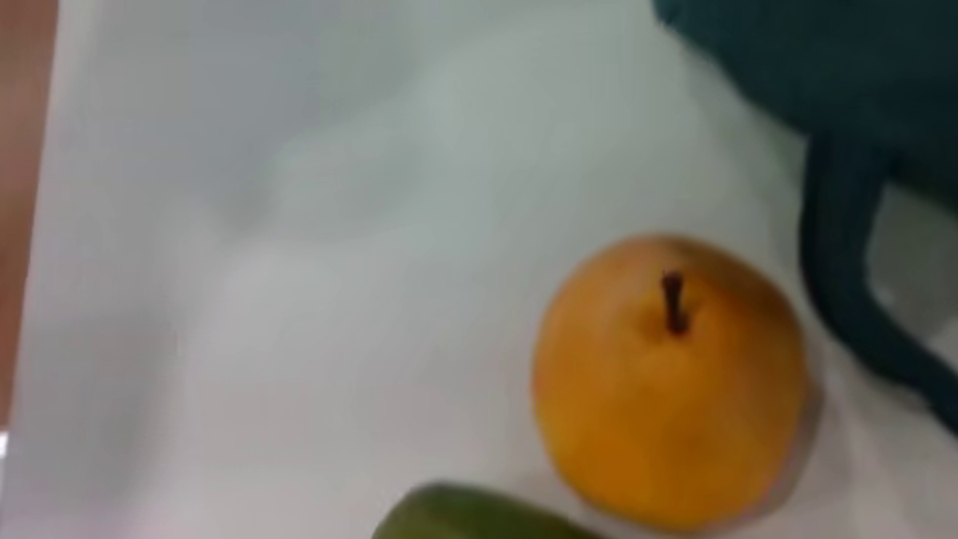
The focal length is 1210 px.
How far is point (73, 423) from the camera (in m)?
0.355
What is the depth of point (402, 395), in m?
0.351
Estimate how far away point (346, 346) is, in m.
0.359
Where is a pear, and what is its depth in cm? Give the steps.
Location: (669, 383)
Endpoints: (545, 312), (792, 455)
Apparent span = sqrt((792 - 545)^2 + (455 - 312)^2) = 285 px
Real span ≈ 7.2 cm
Depth = focal length * real span / apparent span = 1210 * 7.2 / 285 = 30.6 cm
